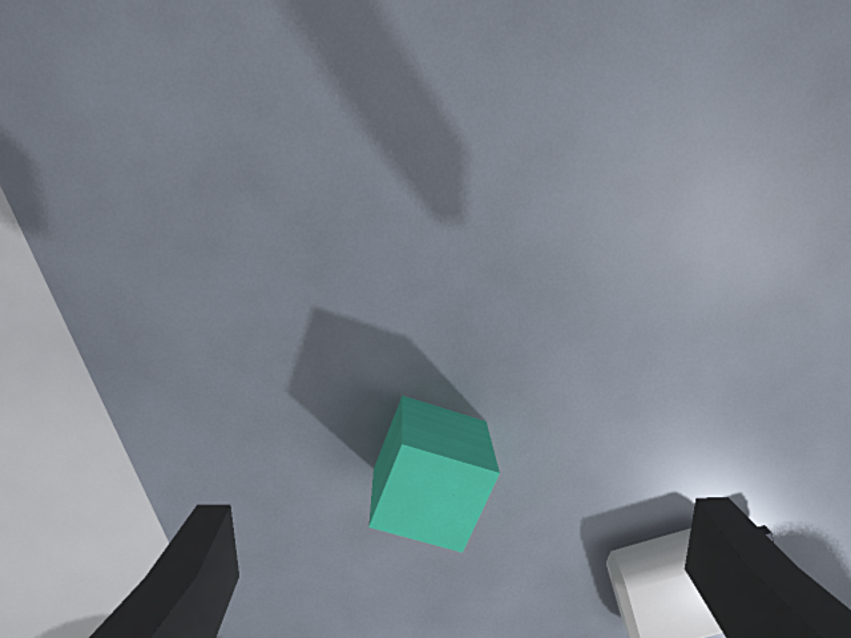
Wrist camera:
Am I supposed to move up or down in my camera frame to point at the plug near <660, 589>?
down
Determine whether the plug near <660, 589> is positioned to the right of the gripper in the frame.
yes
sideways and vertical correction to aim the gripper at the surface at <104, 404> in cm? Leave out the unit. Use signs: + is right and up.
[-10.3, 0.4]
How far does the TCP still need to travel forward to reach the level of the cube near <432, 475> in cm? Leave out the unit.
3.2
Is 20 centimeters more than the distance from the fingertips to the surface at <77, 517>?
yes
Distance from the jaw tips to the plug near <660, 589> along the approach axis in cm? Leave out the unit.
4.7
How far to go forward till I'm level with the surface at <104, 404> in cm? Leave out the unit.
5.7
